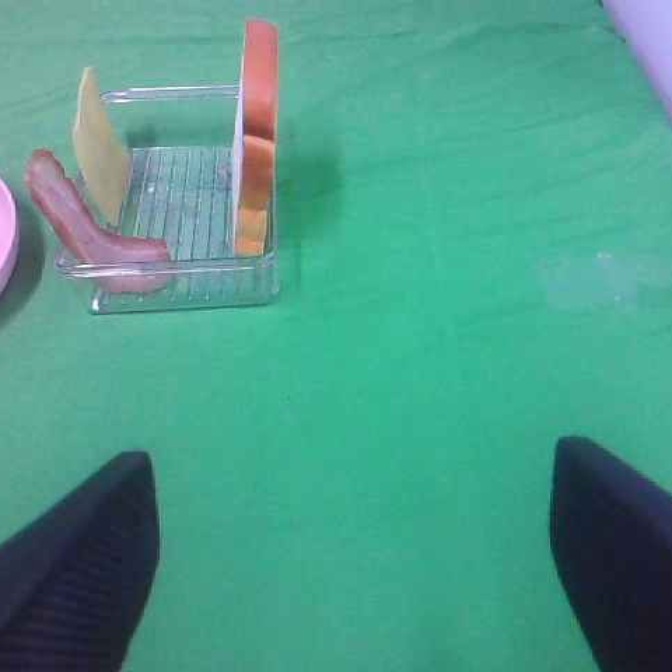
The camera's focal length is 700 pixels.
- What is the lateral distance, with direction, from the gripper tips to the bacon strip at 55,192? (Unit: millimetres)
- 171 millimetres left
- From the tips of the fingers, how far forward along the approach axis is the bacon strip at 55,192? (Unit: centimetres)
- 33.2 centimetres
